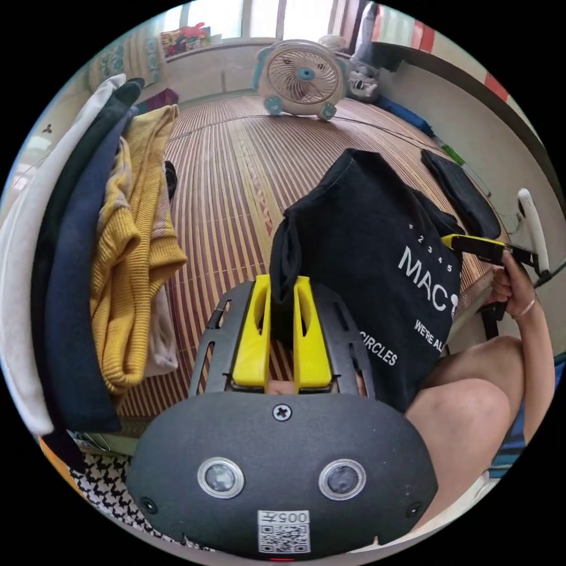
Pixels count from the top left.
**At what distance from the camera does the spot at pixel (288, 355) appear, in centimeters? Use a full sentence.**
As far as I can tell, the spot at pixel (288, 355) is 16.7 cm from the camera.

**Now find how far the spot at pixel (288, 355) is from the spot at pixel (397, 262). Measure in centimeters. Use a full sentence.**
A straight line from the spot at pixel (397, 262) to the spot at pixel (288, 355) would be 19.6 cm long.

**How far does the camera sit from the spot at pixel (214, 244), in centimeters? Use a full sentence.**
The distance between the lens and the spot at pixel (214, 244) is 19.0 cm.

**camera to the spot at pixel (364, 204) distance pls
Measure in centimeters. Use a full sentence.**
In camera coordinates, the spot at pixel (364, 204) has a depth of 21.9 cm.

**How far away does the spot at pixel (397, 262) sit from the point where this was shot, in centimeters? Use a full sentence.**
The spot at pixel (397, 262) sits 20.6 cm from the camera.

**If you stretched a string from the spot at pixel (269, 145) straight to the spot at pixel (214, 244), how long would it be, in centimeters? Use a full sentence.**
The spot at pixel (214, 244) lies at a distance from the spot at pixel (269, 145) of about 26.9 cm.

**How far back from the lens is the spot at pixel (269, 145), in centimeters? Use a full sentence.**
The spot at pixel (269, 145) sits 27.5 cm from the camera.

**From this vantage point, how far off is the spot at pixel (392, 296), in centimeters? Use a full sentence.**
The camera is separated from the spot at pixel (392, 296) by 18.9 cm.

